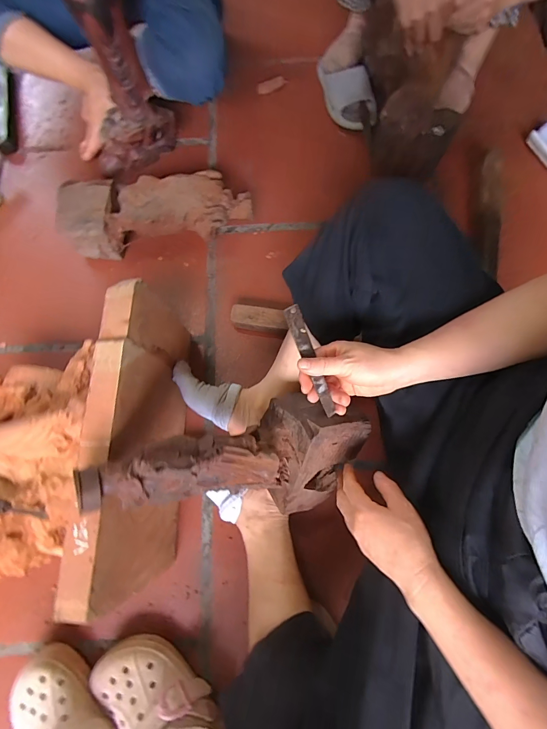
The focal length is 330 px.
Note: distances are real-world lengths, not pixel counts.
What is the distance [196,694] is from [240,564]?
168 millimetres

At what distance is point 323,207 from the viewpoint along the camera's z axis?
88.4 centimetres

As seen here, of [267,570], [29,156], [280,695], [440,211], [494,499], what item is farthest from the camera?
[29,156]

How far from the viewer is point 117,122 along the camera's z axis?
0.70 metres

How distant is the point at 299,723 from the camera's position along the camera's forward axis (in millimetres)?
333

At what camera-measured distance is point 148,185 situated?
683 millimetres

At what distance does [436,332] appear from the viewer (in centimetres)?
38.2

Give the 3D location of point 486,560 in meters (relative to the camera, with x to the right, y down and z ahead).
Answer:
(0.188, 0.172, 0.292)

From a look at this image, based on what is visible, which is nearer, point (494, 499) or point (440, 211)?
point (494, 499)

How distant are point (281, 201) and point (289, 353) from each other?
1.761ft

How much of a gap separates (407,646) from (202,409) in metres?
0.41

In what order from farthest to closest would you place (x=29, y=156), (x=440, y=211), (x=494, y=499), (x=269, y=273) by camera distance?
(x=29, y=156), (x=269, y=273), (x=440, y=211), (x=494, y=499)

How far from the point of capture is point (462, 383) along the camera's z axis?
395 millimetres

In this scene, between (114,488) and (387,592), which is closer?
(114,488)

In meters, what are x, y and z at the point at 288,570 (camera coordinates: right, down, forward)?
(0.022, 0.295, 0.476)

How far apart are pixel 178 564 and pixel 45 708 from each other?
0.24 meters

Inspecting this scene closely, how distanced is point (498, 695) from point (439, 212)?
1.576 ft

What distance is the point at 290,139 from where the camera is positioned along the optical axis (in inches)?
32.77

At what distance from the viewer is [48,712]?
466mm

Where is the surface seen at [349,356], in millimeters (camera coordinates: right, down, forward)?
(88, -10, 385)

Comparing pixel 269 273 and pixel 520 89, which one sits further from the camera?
pixel 520 89

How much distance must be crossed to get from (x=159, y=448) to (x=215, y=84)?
66.0cm

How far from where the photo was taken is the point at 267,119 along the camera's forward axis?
32.57 inches
